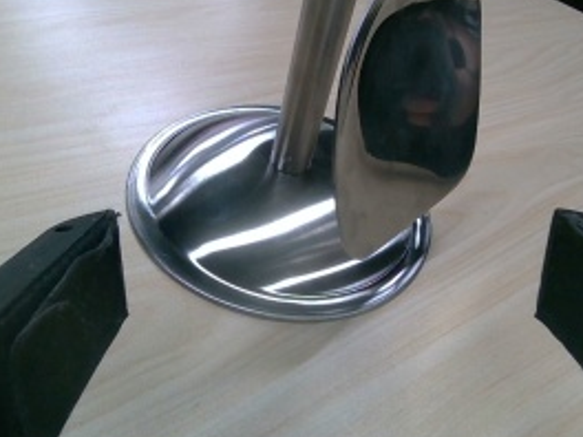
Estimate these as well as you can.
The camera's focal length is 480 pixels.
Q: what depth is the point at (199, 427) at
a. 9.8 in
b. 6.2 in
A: b
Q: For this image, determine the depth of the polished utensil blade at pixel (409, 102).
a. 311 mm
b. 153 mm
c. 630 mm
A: b
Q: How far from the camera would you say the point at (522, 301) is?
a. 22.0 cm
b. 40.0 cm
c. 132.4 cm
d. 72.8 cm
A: a
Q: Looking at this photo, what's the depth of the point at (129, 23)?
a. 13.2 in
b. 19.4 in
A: a
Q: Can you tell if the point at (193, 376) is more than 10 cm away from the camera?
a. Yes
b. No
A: a
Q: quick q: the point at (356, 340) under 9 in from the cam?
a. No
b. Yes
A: b
